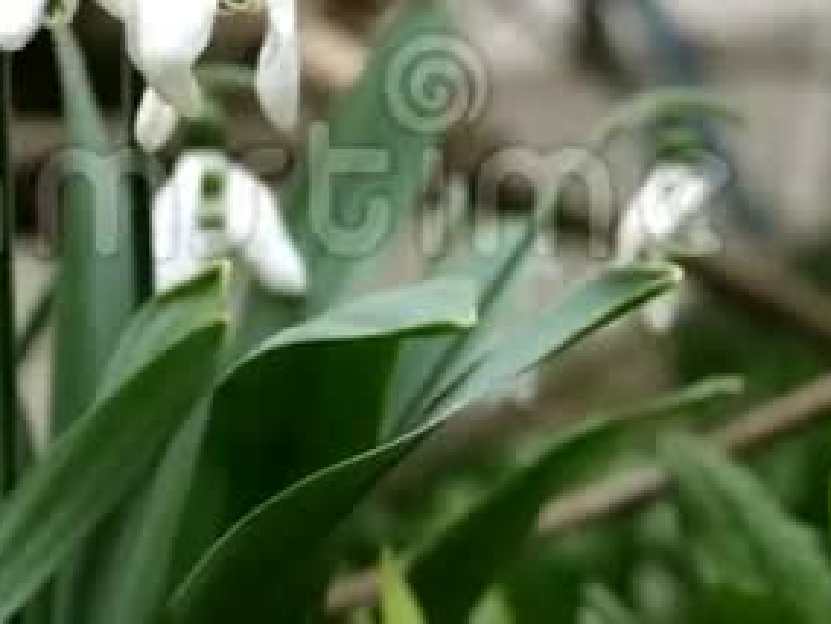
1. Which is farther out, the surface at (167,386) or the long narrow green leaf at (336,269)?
the long narrow green leaf at (336,269)
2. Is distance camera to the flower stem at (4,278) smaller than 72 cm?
yes
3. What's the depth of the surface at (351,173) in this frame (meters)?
about 0.453 m
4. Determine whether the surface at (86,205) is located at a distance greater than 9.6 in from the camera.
yes
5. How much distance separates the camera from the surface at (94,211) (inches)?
about 17.5 in
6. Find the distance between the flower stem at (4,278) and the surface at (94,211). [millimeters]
about 49 mm
